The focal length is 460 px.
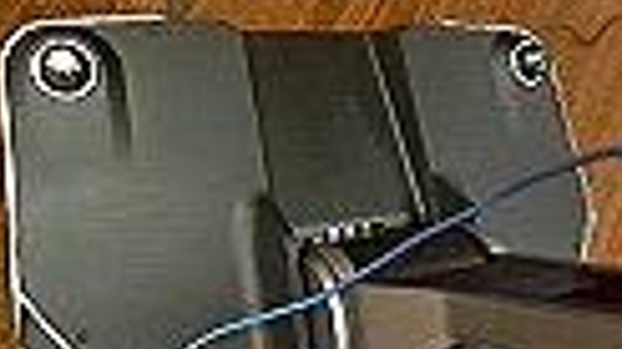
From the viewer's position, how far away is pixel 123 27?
1.344 feet

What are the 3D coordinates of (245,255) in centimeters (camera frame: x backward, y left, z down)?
(-41.6, 6.1, 7.5)

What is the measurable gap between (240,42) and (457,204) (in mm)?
296

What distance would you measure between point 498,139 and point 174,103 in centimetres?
38.8

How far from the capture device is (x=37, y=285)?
35.8 cm

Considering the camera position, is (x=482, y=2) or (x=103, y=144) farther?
(x=482, y=2)

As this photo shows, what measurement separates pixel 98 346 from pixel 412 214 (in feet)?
1.159

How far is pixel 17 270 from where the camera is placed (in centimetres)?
35.1

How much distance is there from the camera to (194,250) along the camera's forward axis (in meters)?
0.407

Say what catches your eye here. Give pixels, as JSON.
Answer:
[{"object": "thin blue cable", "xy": [376, 265]}]

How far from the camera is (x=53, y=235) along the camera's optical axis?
0.368 metres

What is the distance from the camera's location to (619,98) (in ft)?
3.711

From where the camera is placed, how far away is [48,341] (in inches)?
13.97

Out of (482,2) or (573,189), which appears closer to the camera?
(573,189)

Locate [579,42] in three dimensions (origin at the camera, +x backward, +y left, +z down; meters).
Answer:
(-1.103, -0.595, -0.292)

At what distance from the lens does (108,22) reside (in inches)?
16.16

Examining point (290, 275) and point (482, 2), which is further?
point (482, 2)

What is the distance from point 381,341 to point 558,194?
14.94 inches
